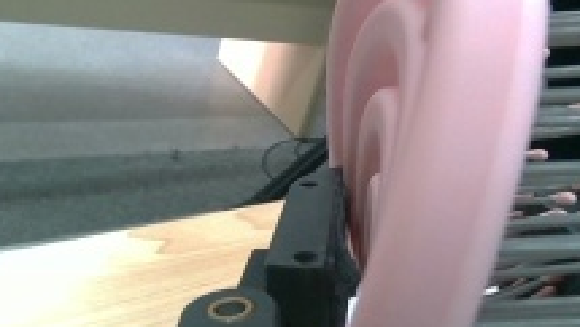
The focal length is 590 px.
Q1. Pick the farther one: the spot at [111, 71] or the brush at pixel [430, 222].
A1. spot at [111, 71]

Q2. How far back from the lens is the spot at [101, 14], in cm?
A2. 144.8

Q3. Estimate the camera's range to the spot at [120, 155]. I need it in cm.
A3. 163.3

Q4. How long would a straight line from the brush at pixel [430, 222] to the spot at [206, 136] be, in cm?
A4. 179.8

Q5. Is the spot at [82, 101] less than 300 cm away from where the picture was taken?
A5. yes

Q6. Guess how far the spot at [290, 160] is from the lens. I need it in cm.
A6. 183.3

